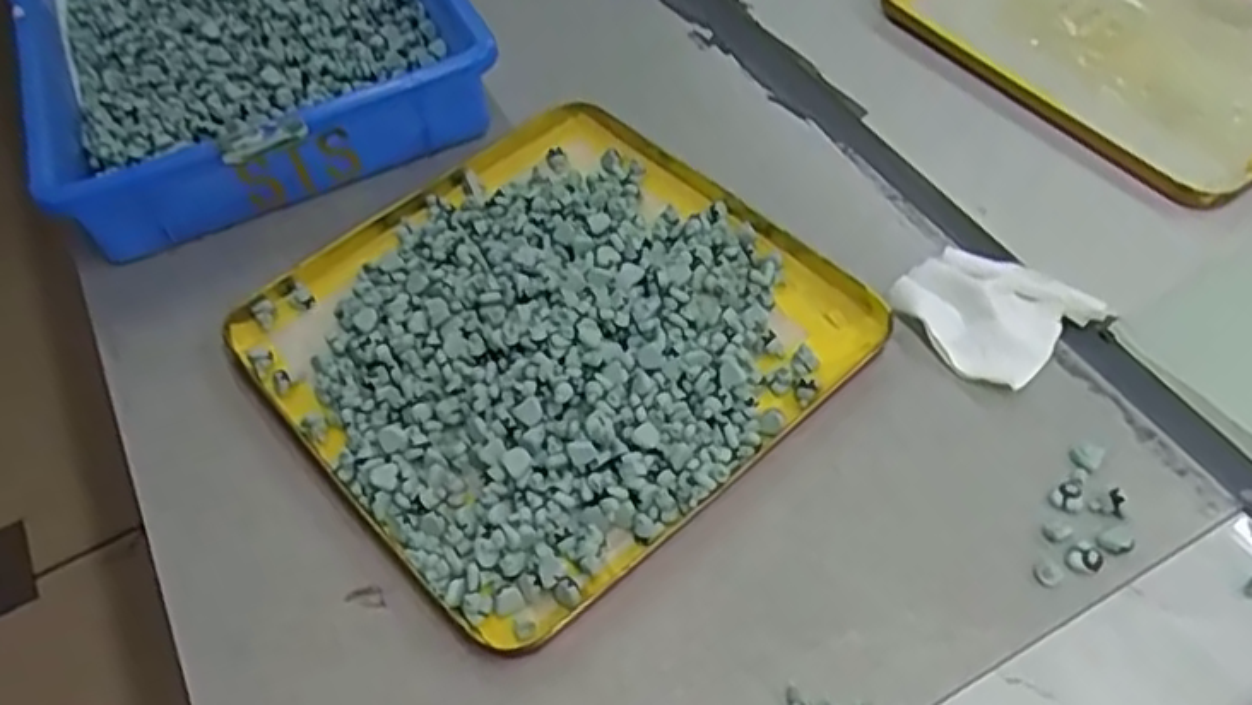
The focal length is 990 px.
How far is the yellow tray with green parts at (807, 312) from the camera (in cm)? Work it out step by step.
Endpoints: (461, 628), (863, 281)
Actual size ≈ 25.1 cm
Size in pixels = √((863 − 461)² + (628 − 281)²) = 531 px
Distance = focal length × actual size / size in pixels = 990 × 25.1 / 531 = 46.8 cm
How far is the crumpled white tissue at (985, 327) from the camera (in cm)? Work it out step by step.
Endpoints: (889, 292), (1109, 314)
Actual size ≈ 10.3 cm
Size in pixels = √((1109 − 889)² + (314 − 292)²) = 221 px
Distance = focal length × actual size / size in pixels = 990 × 10.3 / 221 = 46.1 cm
